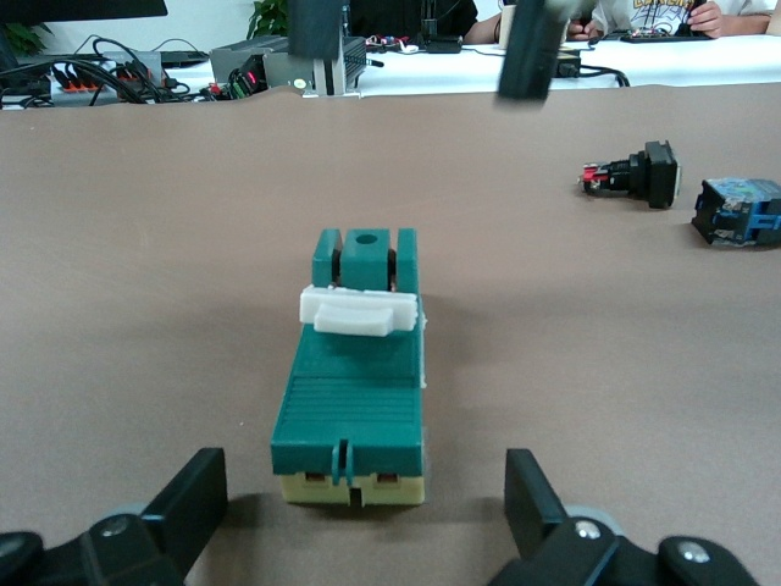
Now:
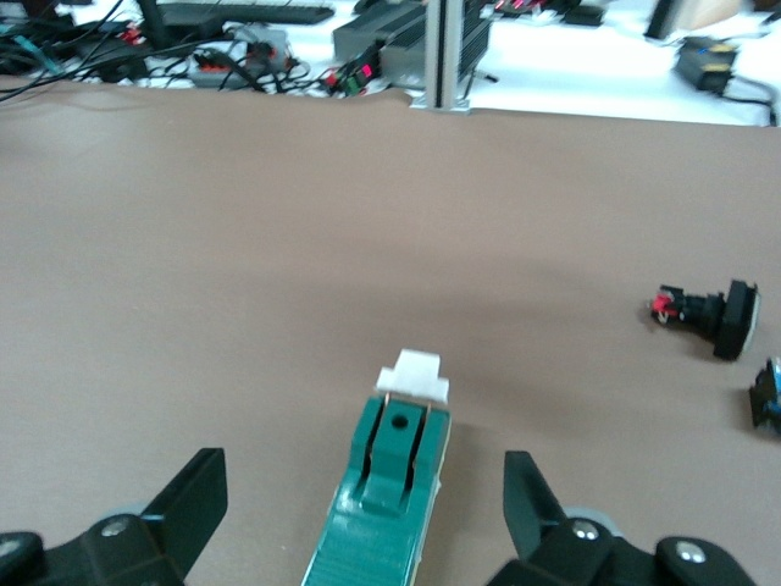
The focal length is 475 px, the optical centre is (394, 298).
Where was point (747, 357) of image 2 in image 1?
[679, 203]
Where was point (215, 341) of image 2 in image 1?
[112, 269]
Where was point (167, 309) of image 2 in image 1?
[43, 255]
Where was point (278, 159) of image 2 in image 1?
[168, 140]
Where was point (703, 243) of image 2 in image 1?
[606, 147]
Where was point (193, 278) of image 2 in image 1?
[76, 228]
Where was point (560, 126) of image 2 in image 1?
[450, 98]
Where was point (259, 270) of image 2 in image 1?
[160, 212]
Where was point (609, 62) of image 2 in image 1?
[477, 68]
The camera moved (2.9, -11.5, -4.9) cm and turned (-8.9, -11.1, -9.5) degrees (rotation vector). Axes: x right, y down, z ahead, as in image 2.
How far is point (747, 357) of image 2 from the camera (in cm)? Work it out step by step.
Same point in image 1: (679, 203)
Lens distortion: small
Without the rotation = (679, 203) rotated by (8.9, 11.1, 9.5) degrees = (861, 169)
Shift in y = 169 − 357 = -188 px
Pixels from centre = 169 − 298 = -129 px
Depth = (focal length × move down − pixels from centre × move ahead) / shift = (475 × (-11.5) − (-129) × (-4.9)) / (-188) = (-5462.5 − 632.1) / (-188) = -6094.6 / (-188) = 32.4 cm
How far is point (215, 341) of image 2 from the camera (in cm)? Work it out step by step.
Same point in image 1: (112, 269)
Lens distortion: small
Without the rotation = (112, 269) rotated by (8.9, 11.1, 9.5) degrees = (233, 163)
Shift in y = 163 − 341 = -178 px
Pixels from centre = 163 − 298 = -135 px
Depth = (focal length × move down − pixels from centre × move ahead) / shift = (475 × (-11.5) − (-135) × (-4.9)) / (-178) = (-5462.5 − 661.5) / (-178) = -6124 / (-178) = 34.4 cm
